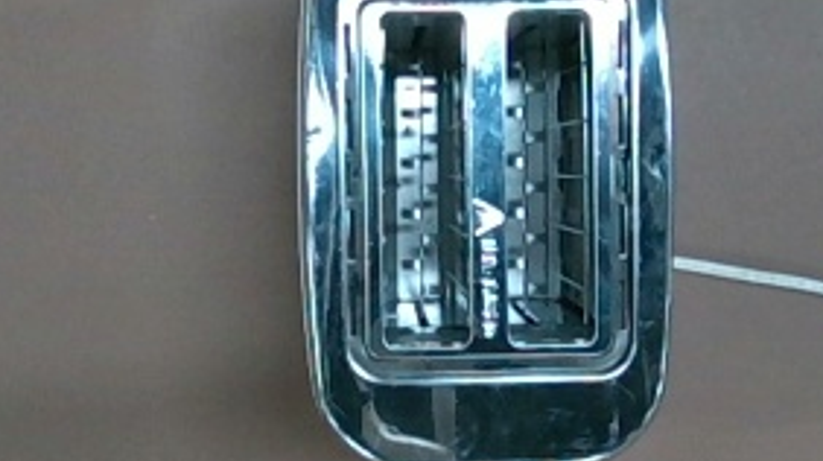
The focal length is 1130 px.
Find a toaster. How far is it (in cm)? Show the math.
Location: (485, 173)
Opposite edges: (304, 176), (672, 176)
Size in pixels = 672 - 304 = 368 px
Physical size ≈ 15.4 cm
Distance = focal length × physical size / size in pixels = 1130 × 15.4 / 368 = 47.3 cm
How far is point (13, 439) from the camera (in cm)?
64.9
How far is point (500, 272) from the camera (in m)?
0.470
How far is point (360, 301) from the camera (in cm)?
47.0
